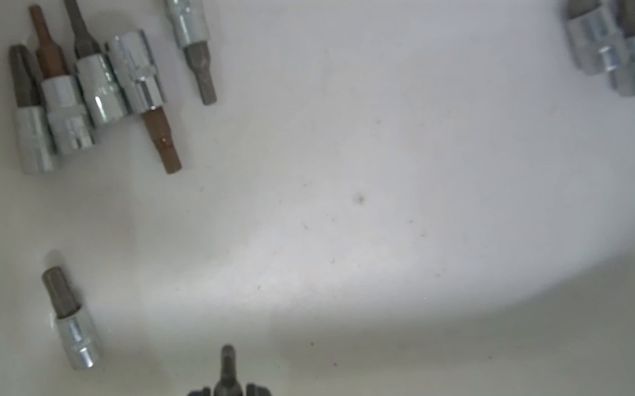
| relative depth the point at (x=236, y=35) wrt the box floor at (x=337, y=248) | -2.8 centimeters |
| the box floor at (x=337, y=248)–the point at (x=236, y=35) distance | 7.3 centimeters |
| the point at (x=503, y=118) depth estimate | 14.4 centimeters |
